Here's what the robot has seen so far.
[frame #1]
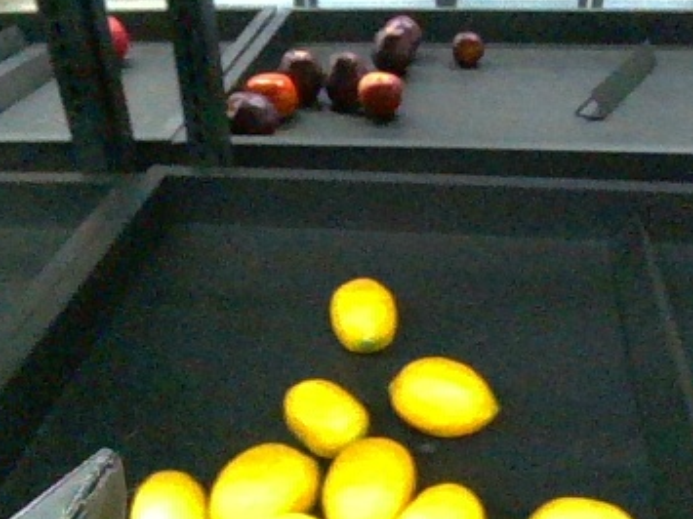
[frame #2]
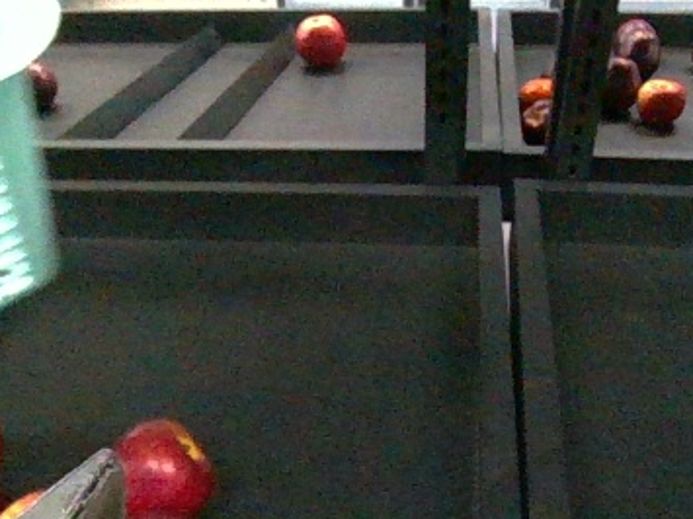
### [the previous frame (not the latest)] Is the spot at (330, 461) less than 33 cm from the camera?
No

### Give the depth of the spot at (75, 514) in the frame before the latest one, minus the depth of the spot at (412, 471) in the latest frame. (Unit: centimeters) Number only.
-54.4

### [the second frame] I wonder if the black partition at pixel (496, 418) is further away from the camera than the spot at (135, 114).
No

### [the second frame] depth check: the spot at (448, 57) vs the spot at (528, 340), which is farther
spot at (448, 57)

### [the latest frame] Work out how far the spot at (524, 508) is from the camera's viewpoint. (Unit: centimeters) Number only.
52.4

